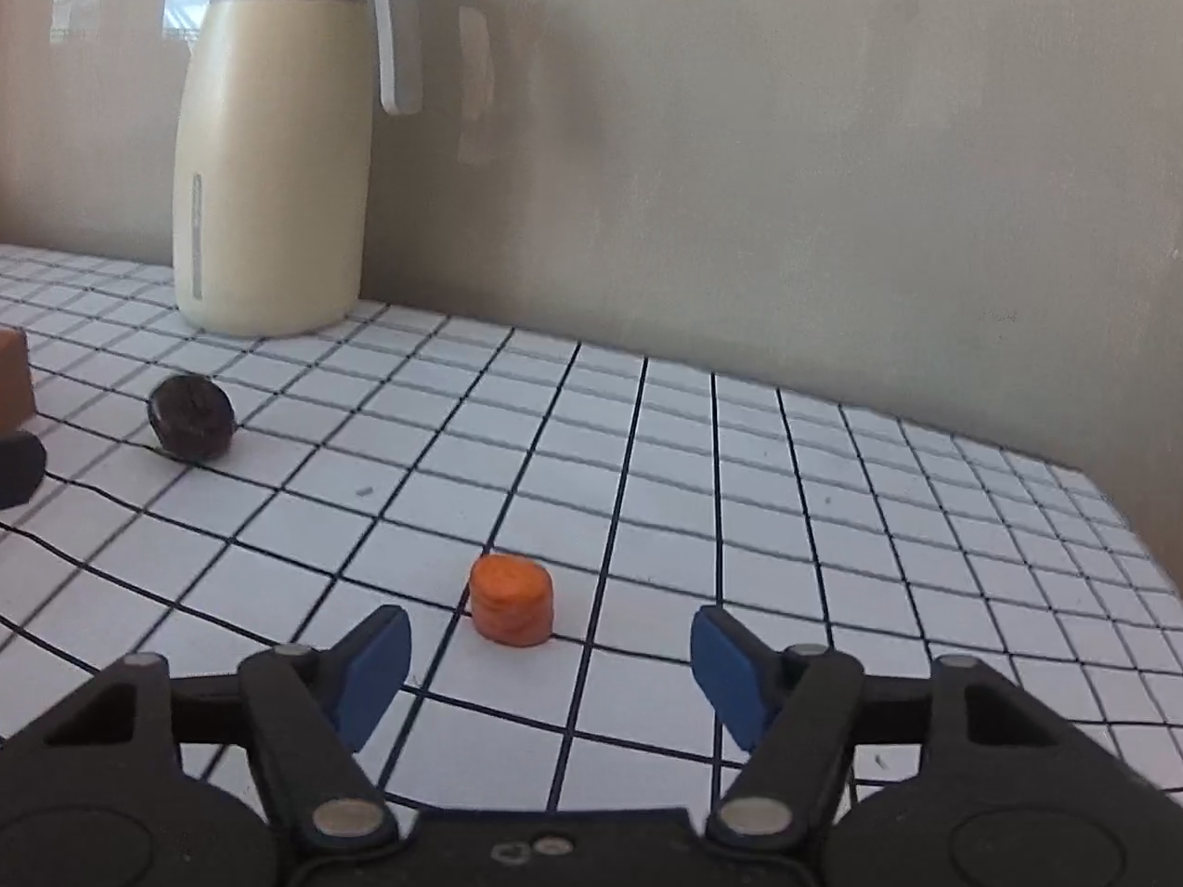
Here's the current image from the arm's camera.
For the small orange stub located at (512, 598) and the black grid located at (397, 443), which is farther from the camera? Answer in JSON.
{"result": "black grid"}
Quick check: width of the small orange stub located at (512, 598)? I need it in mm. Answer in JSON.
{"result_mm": 27}
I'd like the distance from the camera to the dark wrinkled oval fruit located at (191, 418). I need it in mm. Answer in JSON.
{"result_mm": 277}
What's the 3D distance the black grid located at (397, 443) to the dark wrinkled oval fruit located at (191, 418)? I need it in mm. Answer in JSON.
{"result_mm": 101}
